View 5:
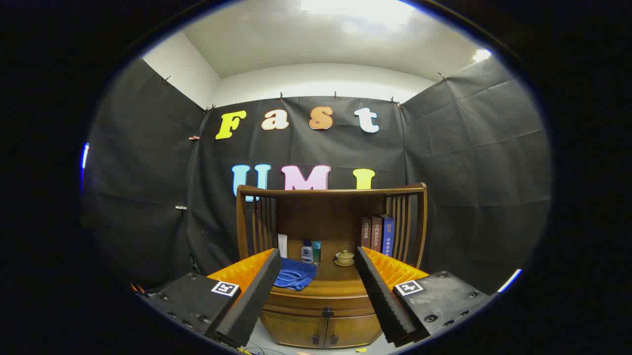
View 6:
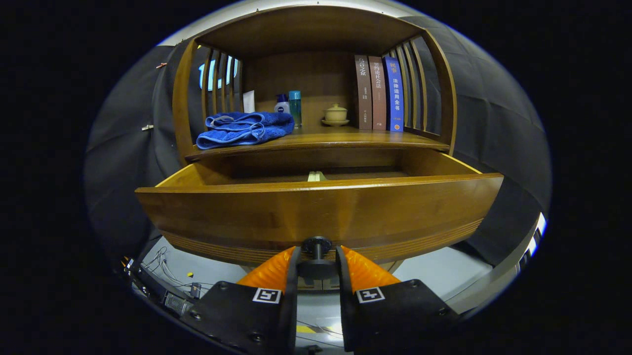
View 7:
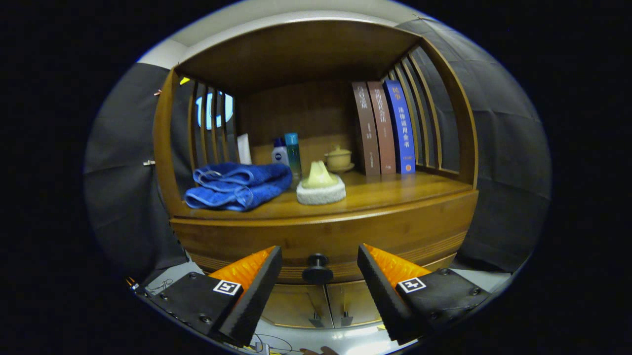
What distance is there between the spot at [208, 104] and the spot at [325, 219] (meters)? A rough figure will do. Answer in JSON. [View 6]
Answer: {"result_m": 0.4}
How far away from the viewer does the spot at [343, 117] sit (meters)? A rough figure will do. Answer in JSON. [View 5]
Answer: {"result_m": 1.3}
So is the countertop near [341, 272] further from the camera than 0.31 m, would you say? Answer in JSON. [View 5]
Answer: {"result": true}
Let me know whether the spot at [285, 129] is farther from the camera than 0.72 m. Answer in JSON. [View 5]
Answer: {"result": true}
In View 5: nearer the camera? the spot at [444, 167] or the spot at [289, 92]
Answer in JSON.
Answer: {"result": "spot at [444, 167]"}
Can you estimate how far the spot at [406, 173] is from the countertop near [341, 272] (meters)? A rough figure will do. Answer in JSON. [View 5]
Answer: {"result_m": 1.0}
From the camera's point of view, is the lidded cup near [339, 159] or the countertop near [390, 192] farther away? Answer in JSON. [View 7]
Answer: {"result": "lidded cup"}
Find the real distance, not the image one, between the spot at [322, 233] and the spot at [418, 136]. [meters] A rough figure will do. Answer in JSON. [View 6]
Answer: {"result_m": 0.3}
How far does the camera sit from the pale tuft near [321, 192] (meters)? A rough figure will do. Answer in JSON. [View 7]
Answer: {"result_m": 0.2}
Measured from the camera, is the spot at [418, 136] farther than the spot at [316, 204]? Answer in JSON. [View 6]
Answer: {"result": true}
